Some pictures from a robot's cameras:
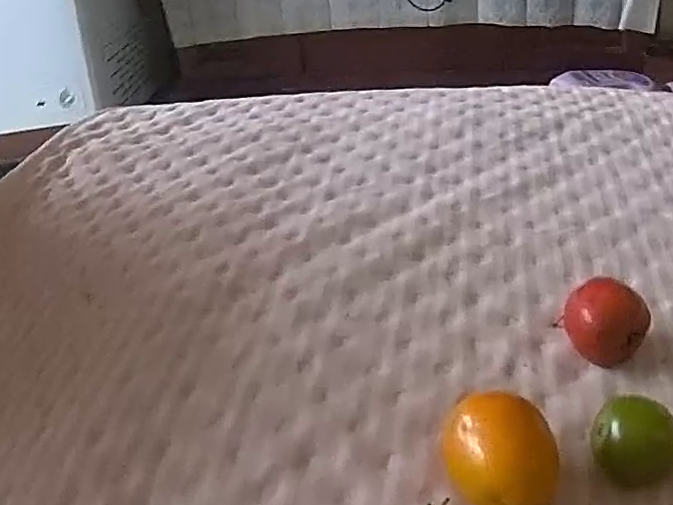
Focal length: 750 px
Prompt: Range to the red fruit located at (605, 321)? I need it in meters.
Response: Estimated at 0.258 m.

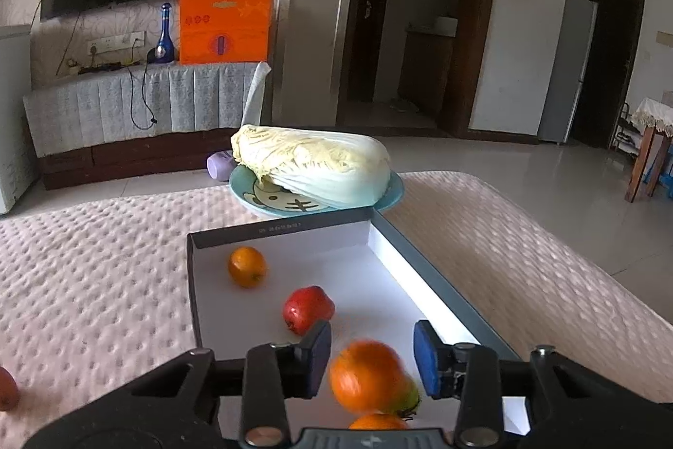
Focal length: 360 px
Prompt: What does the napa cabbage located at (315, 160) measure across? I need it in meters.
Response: Approximately 0.075 m.

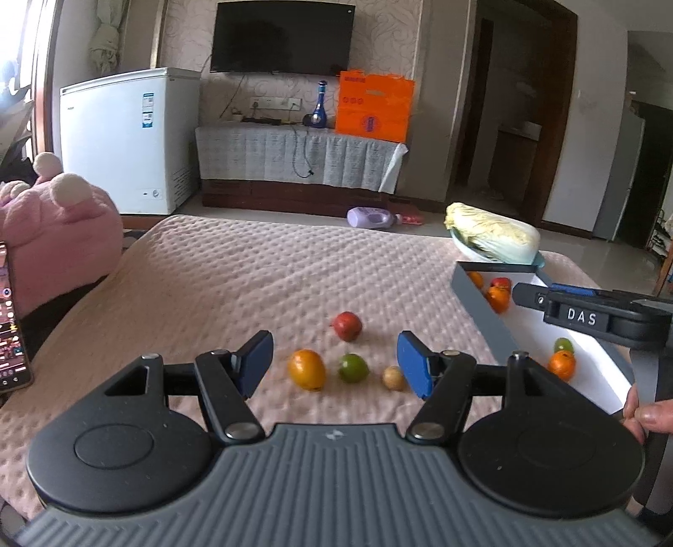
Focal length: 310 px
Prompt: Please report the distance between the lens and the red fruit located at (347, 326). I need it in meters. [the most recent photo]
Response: Somewhere near 0.329 m.

